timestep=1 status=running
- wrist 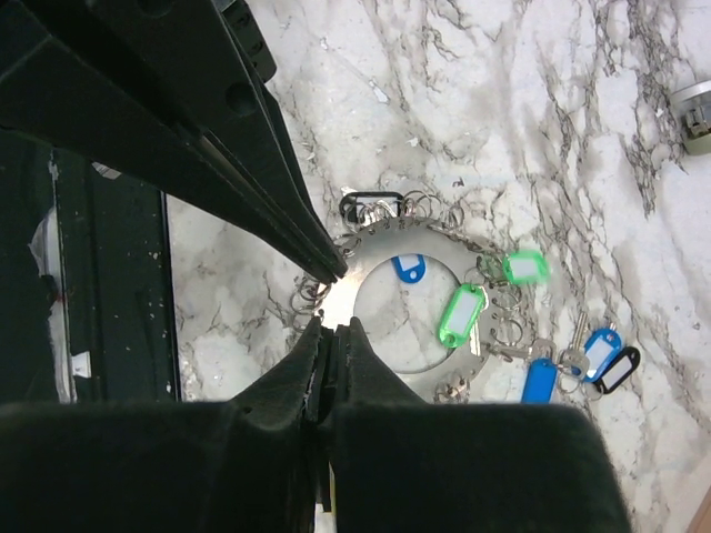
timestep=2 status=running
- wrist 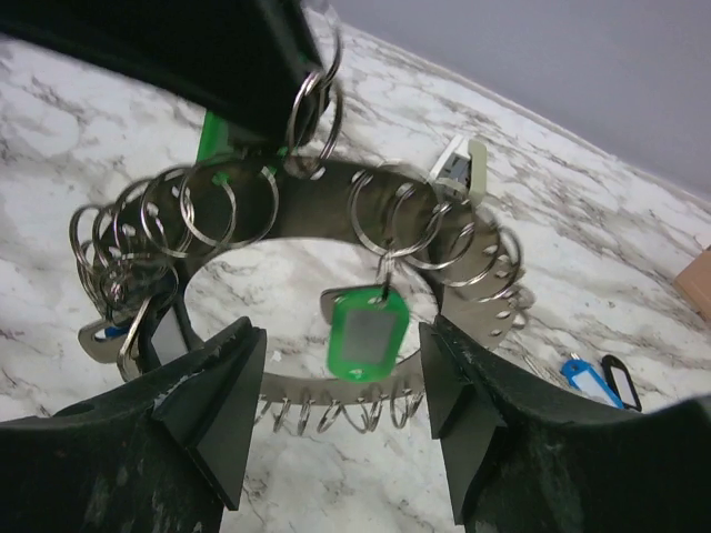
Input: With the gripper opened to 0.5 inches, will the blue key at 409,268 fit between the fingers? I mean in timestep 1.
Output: no
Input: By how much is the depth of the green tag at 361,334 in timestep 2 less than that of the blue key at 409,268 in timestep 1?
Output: 7.5 inches
